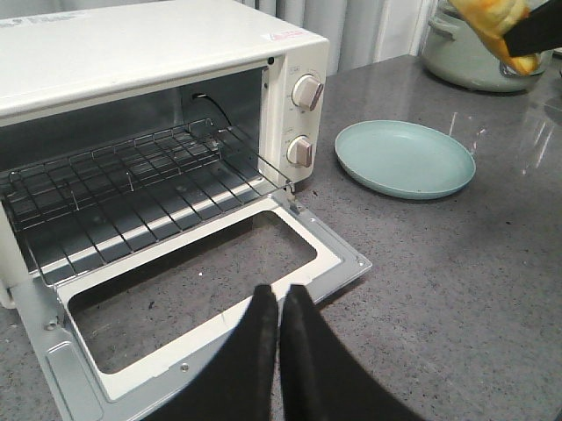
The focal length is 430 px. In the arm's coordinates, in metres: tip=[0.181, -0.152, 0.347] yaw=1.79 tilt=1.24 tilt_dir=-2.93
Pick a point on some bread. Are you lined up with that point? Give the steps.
Bread: pixel (501, 23)
Where the gripper would land if lowered straight down: below the image
Gap right in the image ≈ 0.178 m
Gap up in the image ≈ 0.289 m
Image right, in the arm's axes = (cos(yaw), sin(yaw)) = (cos(1.79), sin(1.79)) = (-0.217, 0.976)
Image up, in the arm's axes = (-sin(yaw), cos(yaw)) = (-0.976, -0.217)
Move = gap right × image right + gap up × image up = 0.178 × (-0.217, 0.976) + 0.289 × (-0.976, -0.217) = (-0.321, 0.111) m
Target = tip + move = (0.181, -0.152) + (-0.321, 0.111) = (-0.140, -0.041) m
Distance to move = √((-0.321)² + 0.111²) = 0.340 m
Lined up (within 0.02 m)? 0.340 ≥ 0.02, so no
